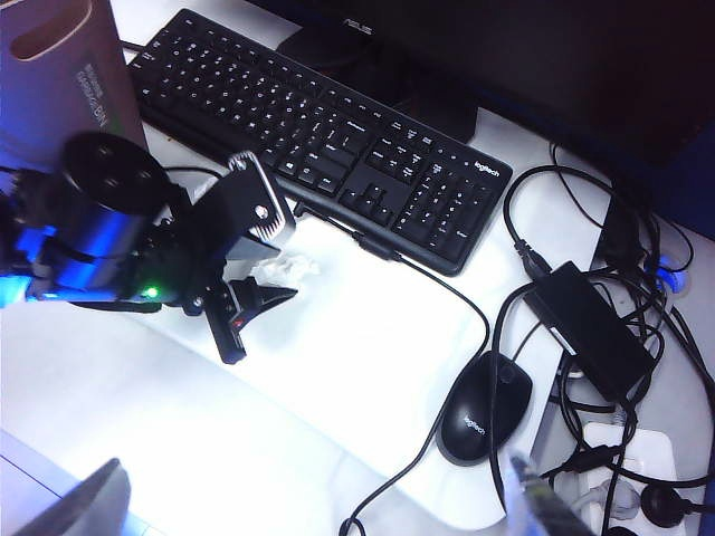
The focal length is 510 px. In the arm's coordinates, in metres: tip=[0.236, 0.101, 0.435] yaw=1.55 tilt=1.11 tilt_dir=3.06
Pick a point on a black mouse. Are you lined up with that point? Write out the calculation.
Black mouse: pixel (482, 405)
Spot straight below the gripper: below the picture
Gap right in the picture ≈ 0.144 m
Gap up in the picture ≈ 0.110 m
Picture right, in the arm's axes = (cos(yaw), sin(yaw)) = (cos(1.55), sin(1.55)) = (0.021, 1.000)
Picture up, in the arm's axes = (-sin(yaw), cos(yaw)) = (-1.000, 0.021)
Move = gap right * picture right + gap up * picture up = 0.144 * (0.021, 1.000) + 0.110 * (-1.000, 0.021) = (-0.107, 0.146) m
New position = tip + move = (0.236, 0.101) + (-0.107, 0.146) = (0.129, 0.247) m
Distance to move = sqrt((-0.107)^2 + 0.146^2) = 0.181 m
Lined up (within 0.02 m)? 0.181 >= 0.02, so no
